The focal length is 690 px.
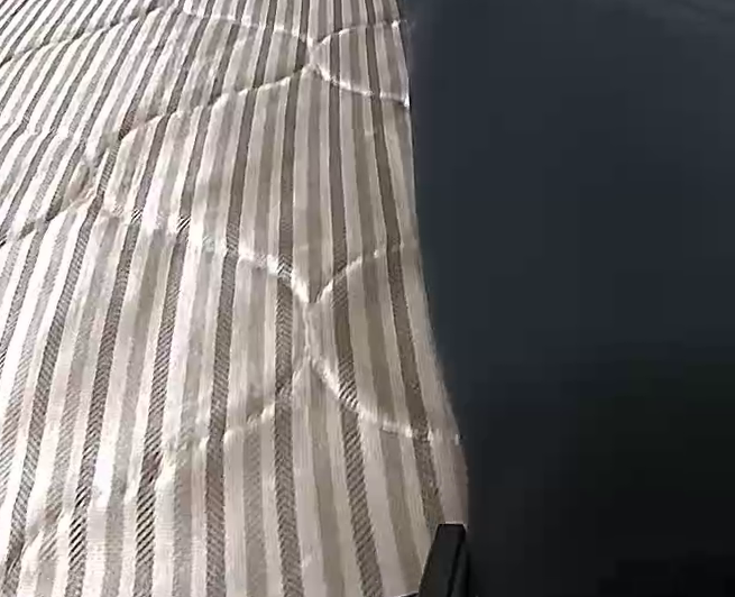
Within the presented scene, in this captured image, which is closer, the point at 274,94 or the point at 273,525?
the point at 273,525

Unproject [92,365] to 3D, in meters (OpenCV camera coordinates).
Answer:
(-0.072, 0.015, 0.171)

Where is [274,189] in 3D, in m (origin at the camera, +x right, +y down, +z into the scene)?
(-0.031, -0.035, 0.222)

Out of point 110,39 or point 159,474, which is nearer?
point 159,474

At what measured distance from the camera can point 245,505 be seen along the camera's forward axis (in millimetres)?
146

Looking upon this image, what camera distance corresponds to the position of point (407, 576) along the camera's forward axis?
13.7cm

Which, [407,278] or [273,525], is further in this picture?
[407,278]

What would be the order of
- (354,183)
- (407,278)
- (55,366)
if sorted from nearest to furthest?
(55,366) < (407,278) < (354,183)

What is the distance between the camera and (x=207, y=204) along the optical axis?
215mm

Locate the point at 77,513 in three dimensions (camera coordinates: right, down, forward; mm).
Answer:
(-68, 45, 142)

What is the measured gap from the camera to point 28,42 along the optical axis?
293 millimetres

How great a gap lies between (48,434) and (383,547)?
0.086m

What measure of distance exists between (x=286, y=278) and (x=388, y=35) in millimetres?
164

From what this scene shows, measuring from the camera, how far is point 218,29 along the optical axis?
30.2cm

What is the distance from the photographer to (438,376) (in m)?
0.174

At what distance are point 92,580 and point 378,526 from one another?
6.5 centimetres

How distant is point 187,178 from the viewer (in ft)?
0.733

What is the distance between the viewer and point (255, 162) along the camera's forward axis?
0.759ft

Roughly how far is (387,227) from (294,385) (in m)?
0.065

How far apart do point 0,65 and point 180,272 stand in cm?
18.2

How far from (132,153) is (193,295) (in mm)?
77

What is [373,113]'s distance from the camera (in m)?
0.258

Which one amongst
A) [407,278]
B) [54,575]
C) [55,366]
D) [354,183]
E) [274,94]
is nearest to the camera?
[54,575]
